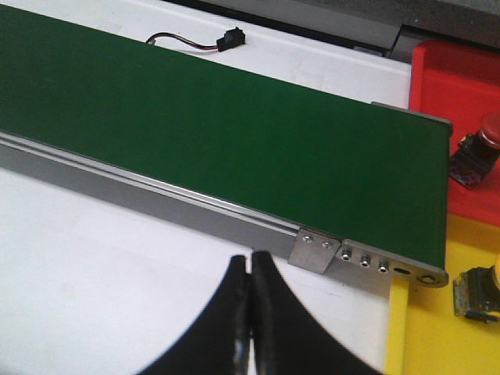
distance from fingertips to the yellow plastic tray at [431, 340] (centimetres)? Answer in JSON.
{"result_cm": 27.1}
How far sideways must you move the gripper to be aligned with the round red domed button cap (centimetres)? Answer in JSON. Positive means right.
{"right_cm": 21.9}
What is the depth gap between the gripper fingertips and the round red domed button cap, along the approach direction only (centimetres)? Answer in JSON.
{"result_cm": 25.8}
